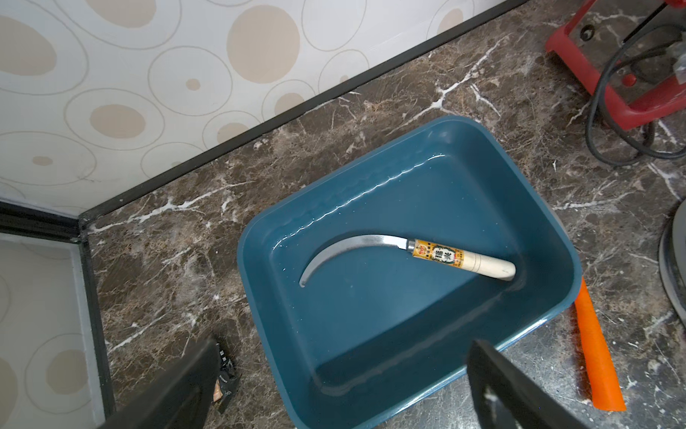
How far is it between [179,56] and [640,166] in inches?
25.61

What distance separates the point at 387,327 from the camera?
1.099ft

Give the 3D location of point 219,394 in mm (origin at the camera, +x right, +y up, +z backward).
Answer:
(-155, -212, -322)

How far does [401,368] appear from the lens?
31.2 cm

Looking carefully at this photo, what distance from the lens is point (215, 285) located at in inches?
14.69

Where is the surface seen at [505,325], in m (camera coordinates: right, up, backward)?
(0.181, -0.116, -0.283)

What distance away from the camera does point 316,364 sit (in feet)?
1.091

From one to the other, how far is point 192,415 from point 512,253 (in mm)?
377

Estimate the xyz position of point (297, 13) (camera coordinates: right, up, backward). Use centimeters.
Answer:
(-6.1, 25.5, -33.8)

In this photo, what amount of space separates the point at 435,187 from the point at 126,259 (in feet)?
1.590

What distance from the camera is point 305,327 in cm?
34.5

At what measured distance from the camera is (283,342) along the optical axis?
310mm

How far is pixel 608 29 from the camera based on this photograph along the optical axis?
0.337m

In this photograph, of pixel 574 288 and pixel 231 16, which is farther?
pixel 231 16

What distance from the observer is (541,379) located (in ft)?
1.028

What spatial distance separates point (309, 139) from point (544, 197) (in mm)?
364

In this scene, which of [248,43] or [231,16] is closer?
[231,16]

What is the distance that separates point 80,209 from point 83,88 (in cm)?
24.1

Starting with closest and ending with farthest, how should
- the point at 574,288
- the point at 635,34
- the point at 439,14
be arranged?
the point at 574,288
the point at 635,34
the point at 439,14

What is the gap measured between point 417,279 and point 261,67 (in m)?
0.367

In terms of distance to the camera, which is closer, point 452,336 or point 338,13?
point 452,336

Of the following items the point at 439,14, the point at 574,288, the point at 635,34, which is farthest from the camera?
the point at 439,14

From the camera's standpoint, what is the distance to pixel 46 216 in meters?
0.404
